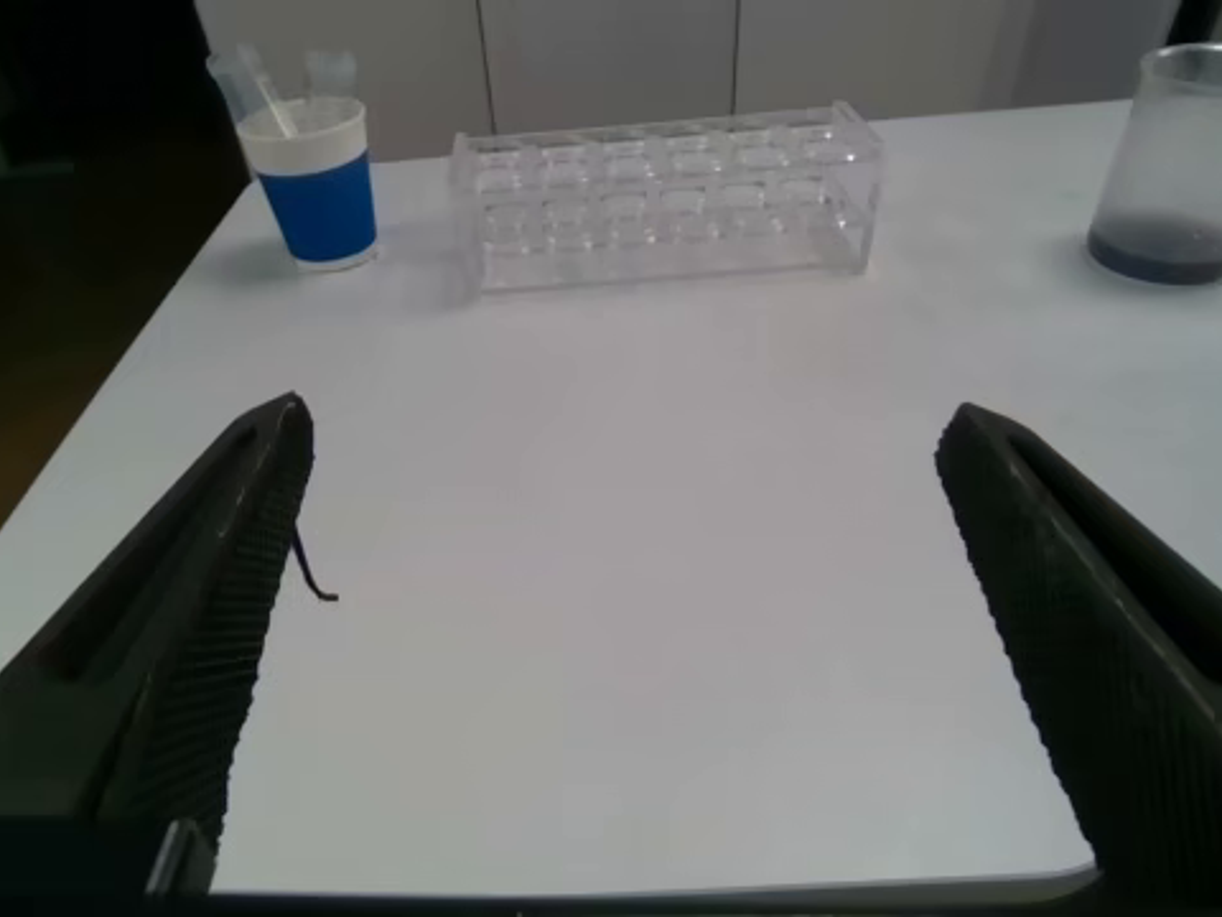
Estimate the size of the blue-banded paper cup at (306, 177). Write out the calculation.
True size: about 10.8 cm
Opposite edges: (299, 99), (315, 269)
Size in pixels = sqrt((315 - 299)^2 + (269 - 99)^2) = 171 px
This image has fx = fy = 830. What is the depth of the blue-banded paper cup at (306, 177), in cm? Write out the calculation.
Depth = focal length * true size / size in pixels = 830 * 10.8 / 171 = 52.4 cm
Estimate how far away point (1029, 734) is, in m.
0.259
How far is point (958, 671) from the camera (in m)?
0.278
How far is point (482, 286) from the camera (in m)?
0.499
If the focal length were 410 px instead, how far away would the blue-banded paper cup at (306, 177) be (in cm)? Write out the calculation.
Depth = focal length * true size / size in pixels = 410 * 10.8 / 171 = 25.9 cm
